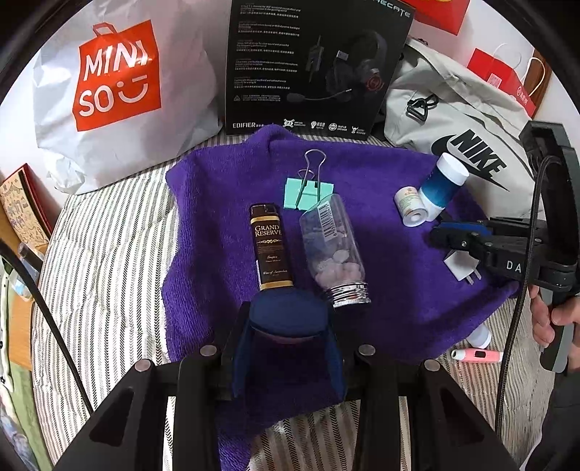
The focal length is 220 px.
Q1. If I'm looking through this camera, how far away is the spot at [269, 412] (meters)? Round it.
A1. 0.10 m

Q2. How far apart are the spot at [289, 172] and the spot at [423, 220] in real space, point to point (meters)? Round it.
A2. 0.15 m

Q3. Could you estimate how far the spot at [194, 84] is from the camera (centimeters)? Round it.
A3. 15 cm

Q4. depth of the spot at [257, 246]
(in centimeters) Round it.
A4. 16 cm

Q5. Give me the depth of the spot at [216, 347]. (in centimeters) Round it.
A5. 8 cm

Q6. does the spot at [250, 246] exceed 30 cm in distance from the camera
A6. No

